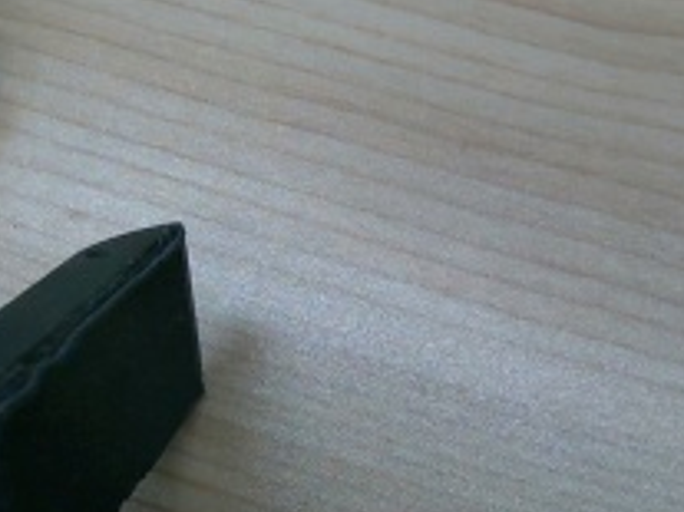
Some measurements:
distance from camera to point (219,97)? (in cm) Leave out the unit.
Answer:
12.2
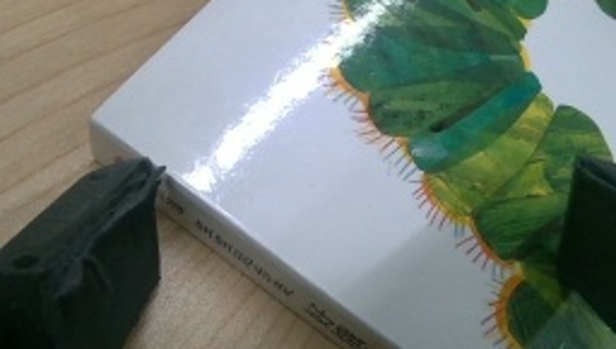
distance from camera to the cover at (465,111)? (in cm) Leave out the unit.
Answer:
11.6
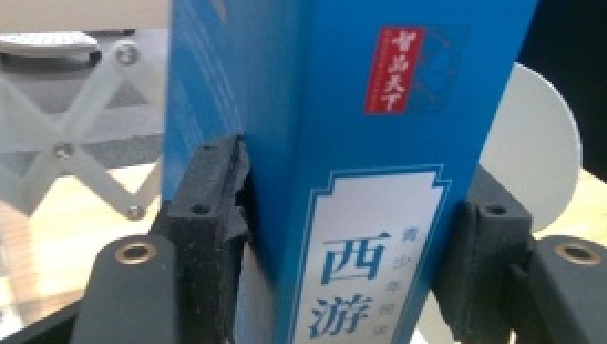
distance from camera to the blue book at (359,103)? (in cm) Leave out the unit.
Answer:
6.6
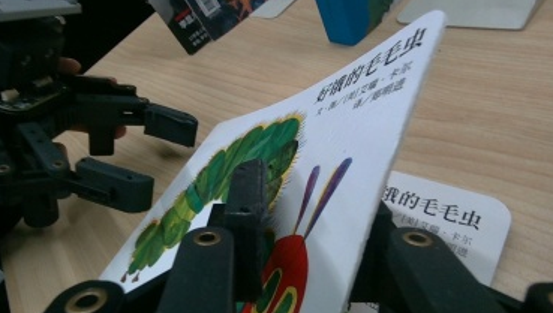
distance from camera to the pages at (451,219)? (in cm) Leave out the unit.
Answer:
14.5
